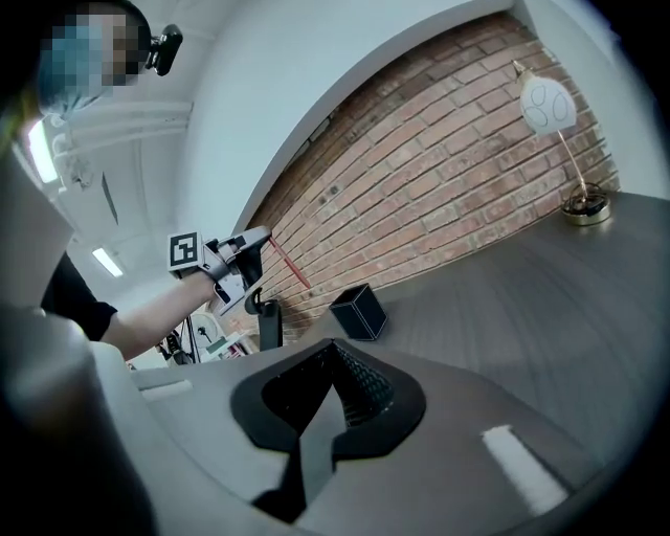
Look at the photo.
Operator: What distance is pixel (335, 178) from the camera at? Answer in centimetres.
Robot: I'd say 57.5 cm.
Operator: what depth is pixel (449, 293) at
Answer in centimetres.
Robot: Maybe 33.6 cm.
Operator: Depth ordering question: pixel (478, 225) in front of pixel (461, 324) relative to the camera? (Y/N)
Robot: N
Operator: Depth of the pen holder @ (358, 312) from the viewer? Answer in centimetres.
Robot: Maybe 34.8 cm.
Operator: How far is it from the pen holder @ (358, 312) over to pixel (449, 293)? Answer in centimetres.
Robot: Approximately 23.2 cm.
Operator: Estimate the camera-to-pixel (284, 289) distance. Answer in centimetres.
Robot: Roughly 102.2 cm.
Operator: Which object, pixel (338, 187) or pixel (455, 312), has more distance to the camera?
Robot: I'd go with pixel (338, 187).
